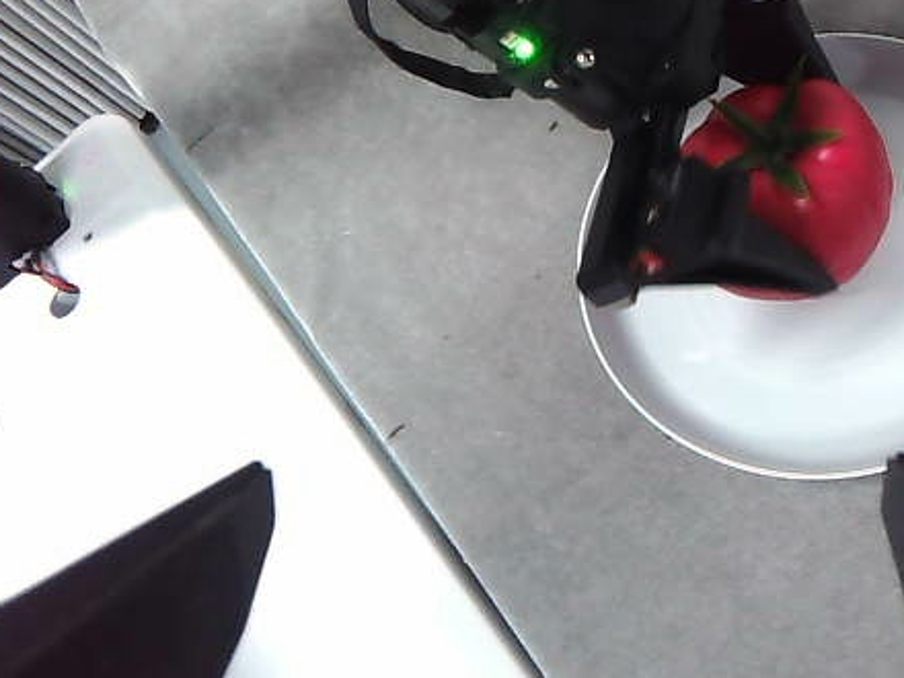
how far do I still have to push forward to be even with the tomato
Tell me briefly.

Approximately 7.5 in.

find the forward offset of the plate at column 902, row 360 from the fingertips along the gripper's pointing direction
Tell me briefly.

Approx. 8.0 in.

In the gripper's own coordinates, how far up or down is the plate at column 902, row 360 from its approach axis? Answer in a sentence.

The gripper should go 3.3 in down.

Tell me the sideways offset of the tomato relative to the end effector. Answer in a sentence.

It's 2.9 in right.

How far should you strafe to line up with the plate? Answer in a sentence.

That's 4.7 in right.

